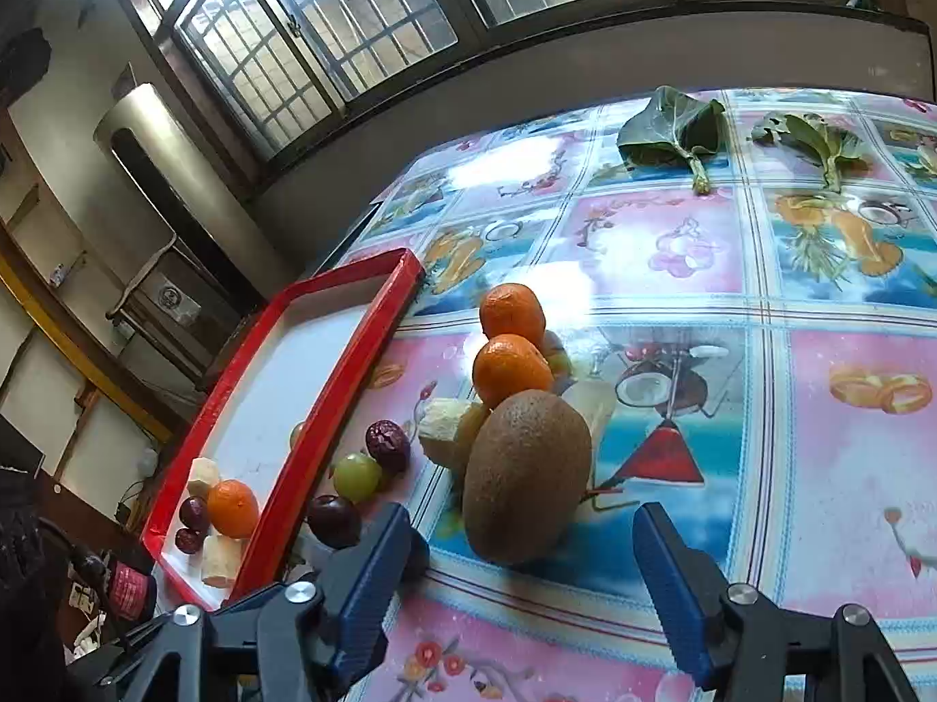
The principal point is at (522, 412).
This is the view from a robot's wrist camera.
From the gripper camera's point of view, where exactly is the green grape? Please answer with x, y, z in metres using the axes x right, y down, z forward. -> (-0.078, 0.033, 0.191)
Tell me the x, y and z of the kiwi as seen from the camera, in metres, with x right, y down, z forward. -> (0.003, 0.019, 0.128)
